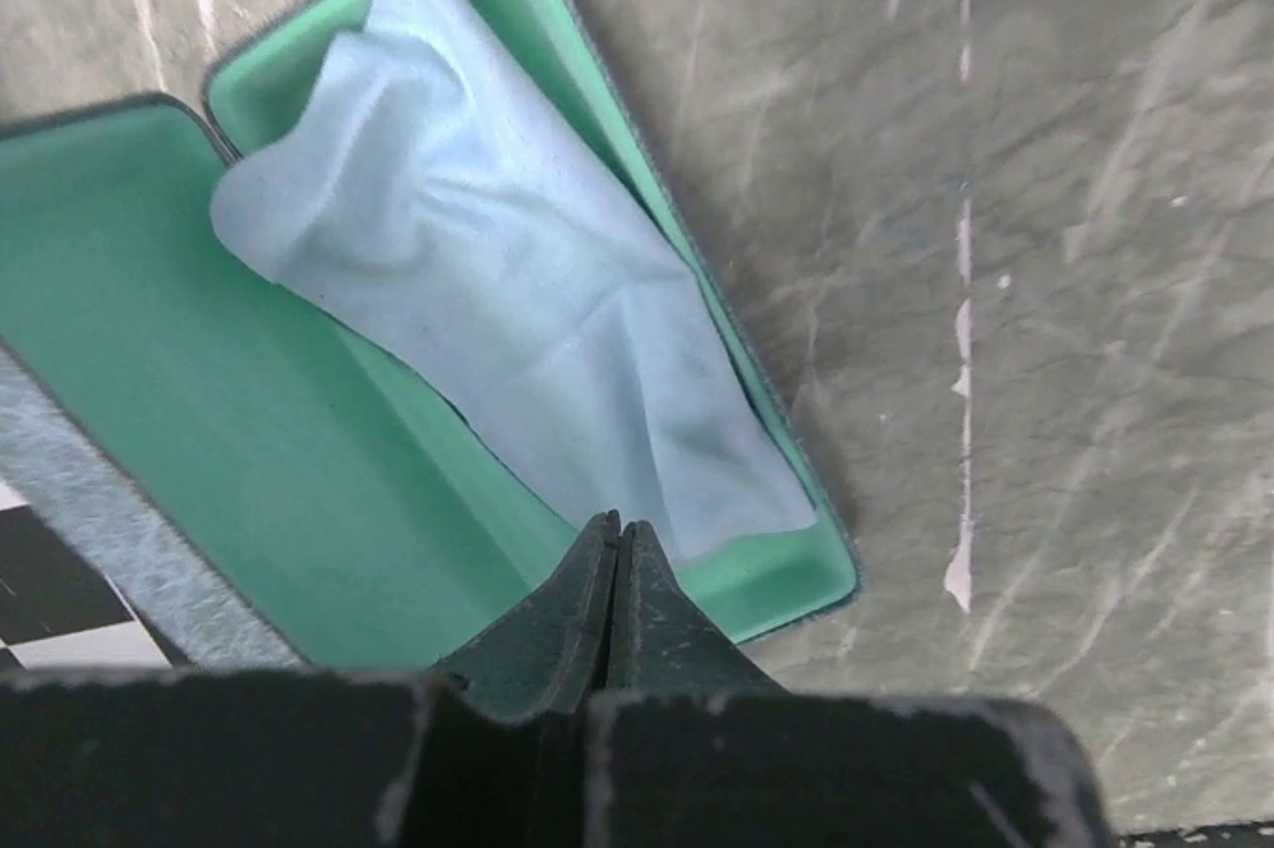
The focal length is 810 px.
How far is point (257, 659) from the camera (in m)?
0.11
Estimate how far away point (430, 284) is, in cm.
15.8
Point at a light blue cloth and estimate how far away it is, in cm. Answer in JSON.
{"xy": [430, 211], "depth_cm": 15.2}
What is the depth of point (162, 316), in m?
0.12
